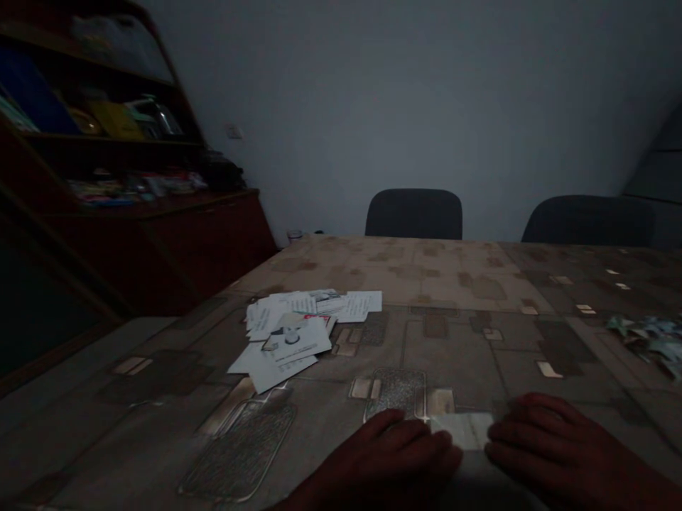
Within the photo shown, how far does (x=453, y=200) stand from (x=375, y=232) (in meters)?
0.363

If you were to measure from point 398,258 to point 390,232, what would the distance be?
37.5 centimetres

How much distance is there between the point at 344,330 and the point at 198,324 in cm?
24.7

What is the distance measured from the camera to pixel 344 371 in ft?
0.980

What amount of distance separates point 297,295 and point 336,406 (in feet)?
0.763

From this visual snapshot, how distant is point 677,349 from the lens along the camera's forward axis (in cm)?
19.8

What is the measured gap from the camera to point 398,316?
0.374m

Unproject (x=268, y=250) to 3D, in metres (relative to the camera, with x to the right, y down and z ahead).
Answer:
(-0.388, -0.039, 1.445)

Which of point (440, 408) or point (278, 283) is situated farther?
point (278, 283)

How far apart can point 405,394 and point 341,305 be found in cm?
20.2

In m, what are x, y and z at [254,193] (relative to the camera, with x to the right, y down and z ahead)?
(-0.571, -0.579, 1.775)

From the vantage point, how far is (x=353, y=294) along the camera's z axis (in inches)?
17.76

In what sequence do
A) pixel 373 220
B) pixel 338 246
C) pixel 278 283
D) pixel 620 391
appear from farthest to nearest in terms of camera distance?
pixel 373 220 > pixel 338 246 > pixel 278 283 > pixel 620 391

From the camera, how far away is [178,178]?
1.506m

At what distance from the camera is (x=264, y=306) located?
43.5 centimetres

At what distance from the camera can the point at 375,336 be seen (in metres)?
0.342

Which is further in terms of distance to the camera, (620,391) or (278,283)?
(278,283)

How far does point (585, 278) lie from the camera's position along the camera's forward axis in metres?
0.372

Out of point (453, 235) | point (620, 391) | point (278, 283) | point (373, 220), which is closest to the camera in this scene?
point (620, 391)

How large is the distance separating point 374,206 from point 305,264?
49.5cm

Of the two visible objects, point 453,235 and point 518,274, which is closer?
point 518,274

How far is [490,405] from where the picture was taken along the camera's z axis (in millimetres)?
215

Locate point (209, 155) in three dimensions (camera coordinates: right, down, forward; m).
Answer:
(-0.766, -0.819, 1.620)
